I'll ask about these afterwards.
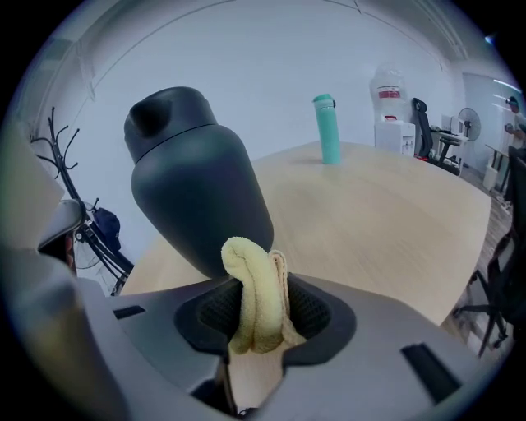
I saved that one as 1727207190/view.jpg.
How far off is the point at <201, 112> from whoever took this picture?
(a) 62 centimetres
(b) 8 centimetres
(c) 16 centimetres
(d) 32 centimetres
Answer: (b)
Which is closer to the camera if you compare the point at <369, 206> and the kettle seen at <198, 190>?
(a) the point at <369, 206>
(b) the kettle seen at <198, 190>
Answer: (b)
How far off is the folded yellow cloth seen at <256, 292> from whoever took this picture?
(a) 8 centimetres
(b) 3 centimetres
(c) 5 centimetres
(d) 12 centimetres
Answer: (a)
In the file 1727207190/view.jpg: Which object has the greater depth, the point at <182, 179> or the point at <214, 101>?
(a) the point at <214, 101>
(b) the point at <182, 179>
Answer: (a)
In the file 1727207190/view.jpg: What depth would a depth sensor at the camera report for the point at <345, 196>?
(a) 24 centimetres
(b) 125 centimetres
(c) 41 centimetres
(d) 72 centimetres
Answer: (a)
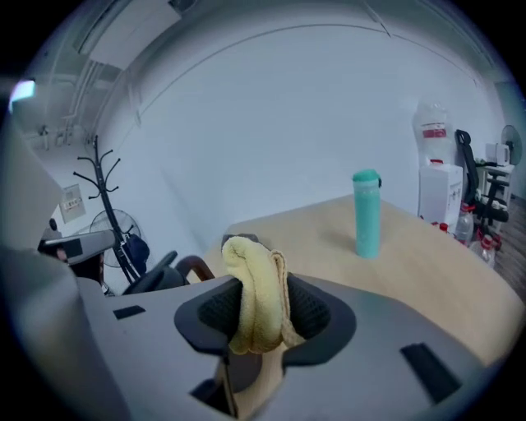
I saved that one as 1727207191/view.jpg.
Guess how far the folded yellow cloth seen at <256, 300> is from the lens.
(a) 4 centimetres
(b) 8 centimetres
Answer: (b)
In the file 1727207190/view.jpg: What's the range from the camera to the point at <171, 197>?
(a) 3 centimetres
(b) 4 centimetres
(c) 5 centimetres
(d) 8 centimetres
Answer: (d)
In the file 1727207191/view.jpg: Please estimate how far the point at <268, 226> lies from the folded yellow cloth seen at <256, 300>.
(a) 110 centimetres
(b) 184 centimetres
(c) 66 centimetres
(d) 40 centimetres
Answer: (c)
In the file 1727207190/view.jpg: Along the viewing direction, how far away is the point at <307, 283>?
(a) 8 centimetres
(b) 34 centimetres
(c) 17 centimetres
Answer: (a)
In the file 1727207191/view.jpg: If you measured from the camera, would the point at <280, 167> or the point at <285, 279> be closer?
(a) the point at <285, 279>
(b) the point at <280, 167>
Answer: (a)
